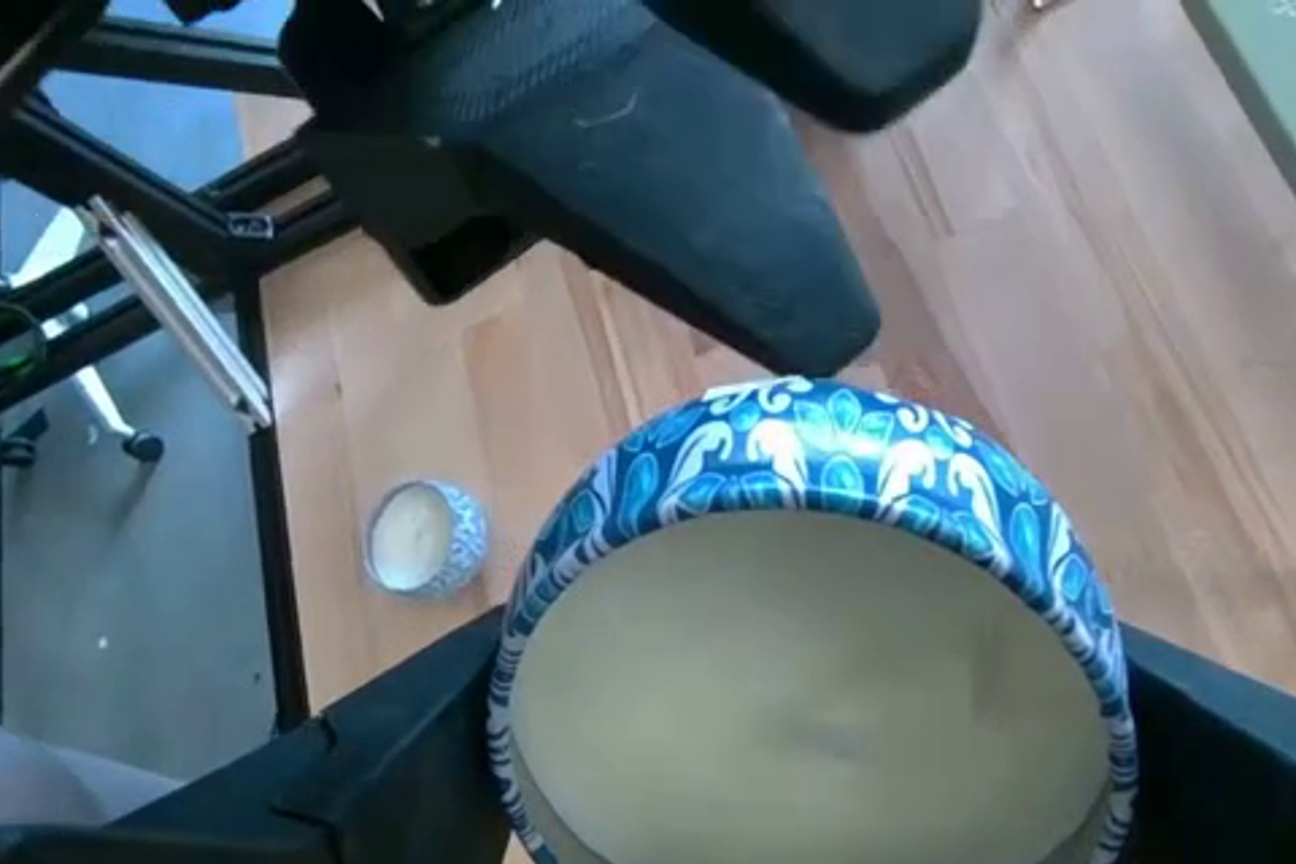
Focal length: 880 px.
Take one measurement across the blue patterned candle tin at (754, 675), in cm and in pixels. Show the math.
Actual span ≈ 6.0 cm
Opposite edges: (492, 675), (1127, 675)
Span in pixels = 1127 - 492 = 635 px
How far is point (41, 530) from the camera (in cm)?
187.9
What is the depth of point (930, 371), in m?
0.423
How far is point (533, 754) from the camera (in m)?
0.094
